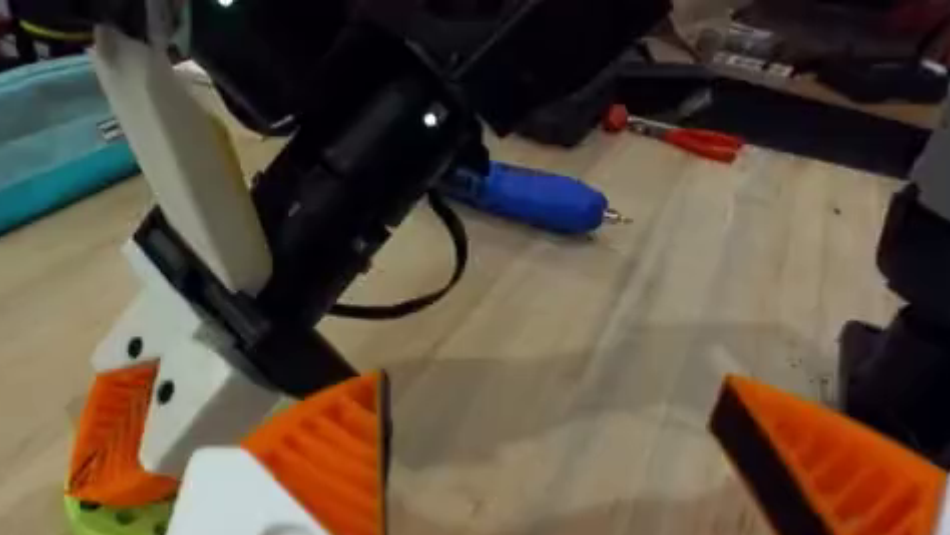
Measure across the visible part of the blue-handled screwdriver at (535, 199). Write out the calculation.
Real size: about 4.4 cm
Endpoints: (529, 223), (542, 173)
Size in the image = sqrt((542 - 529)^2 + (223 - 173)^2) = 52 px
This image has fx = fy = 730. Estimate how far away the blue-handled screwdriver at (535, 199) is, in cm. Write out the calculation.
Depth = focal length * real size / size in the image = 730 * 4.4 / 52 = 61.8 cm
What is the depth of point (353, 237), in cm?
29.2
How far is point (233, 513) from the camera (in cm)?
12.1
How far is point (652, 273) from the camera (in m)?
0.60
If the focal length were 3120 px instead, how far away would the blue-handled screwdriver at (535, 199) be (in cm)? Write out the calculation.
Depth = focal length * real size / size in the image = 3120 * 4.4 / 52 = 264.0 cm
